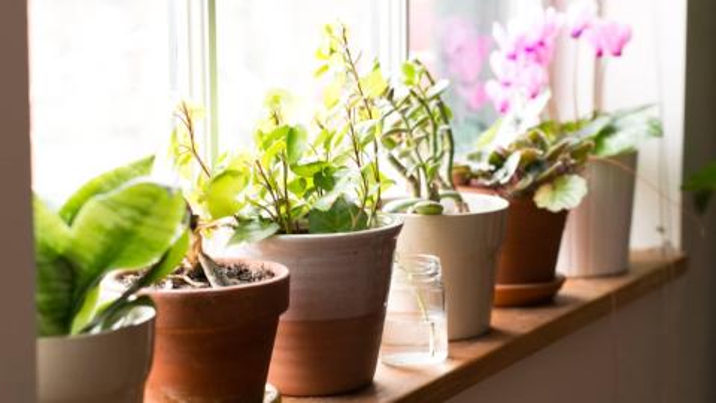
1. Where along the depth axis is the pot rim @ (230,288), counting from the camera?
146.1 cm
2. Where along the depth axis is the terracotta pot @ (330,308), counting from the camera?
159.1 cm
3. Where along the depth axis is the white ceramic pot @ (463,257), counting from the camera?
180.4 cm
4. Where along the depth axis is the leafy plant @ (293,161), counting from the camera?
159.3 cm
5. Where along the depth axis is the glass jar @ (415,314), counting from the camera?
176.2 cm
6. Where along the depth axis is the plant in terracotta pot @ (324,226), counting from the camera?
160.6 cm
